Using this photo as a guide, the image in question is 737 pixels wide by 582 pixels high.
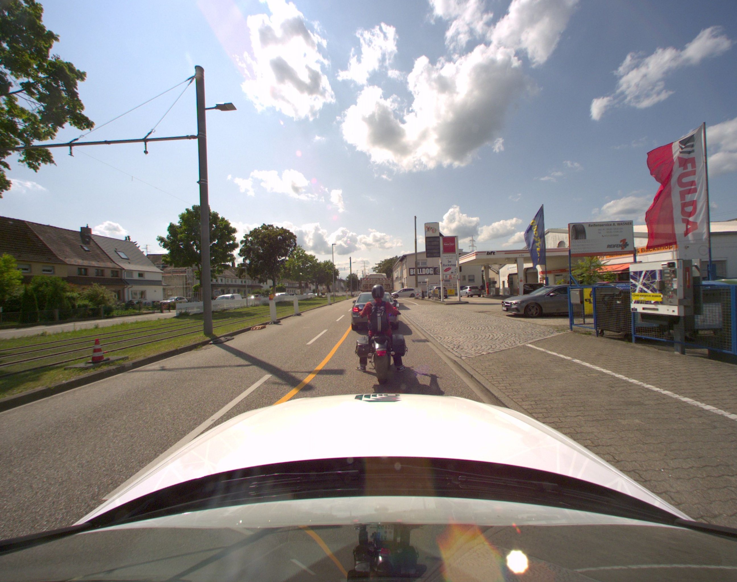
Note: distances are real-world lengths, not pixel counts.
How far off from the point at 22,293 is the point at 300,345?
2887 centimetres

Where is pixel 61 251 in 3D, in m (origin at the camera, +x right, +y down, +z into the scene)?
(-35.20, -4.22, 31.09)

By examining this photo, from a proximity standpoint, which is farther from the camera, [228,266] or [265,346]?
[228,266]

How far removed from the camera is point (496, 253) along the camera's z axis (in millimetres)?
28335

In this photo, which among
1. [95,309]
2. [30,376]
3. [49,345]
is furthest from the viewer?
[95,309]

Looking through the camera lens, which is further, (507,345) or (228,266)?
(228,266)

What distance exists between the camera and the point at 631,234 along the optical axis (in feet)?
27.0

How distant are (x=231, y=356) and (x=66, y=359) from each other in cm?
467

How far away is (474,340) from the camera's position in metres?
7.59

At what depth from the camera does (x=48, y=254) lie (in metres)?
29.3

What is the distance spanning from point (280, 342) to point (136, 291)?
42.6 m

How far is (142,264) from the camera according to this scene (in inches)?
1622

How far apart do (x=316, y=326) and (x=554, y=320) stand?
31.7ft

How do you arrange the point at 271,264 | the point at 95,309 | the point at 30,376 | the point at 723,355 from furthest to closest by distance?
the point at 271,264
the point at 95,309
the point at 30,376
the point at 723,355

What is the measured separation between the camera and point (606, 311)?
23.0 ft

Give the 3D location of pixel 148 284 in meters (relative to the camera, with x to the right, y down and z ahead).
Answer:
(-32.67, -0.76, 39.97)

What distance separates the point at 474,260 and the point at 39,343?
103ft

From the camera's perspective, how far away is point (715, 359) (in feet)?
15.7

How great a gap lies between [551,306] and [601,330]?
4507mm

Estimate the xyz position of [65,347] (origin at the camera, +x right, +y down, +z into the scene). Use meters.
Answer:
(-10.60, 1.99, 9.50)

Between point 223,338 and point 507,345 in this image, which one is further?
point 223,338

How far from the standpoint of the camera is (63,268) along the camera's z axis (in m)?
29.7

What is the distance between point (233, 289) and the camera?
64.7m
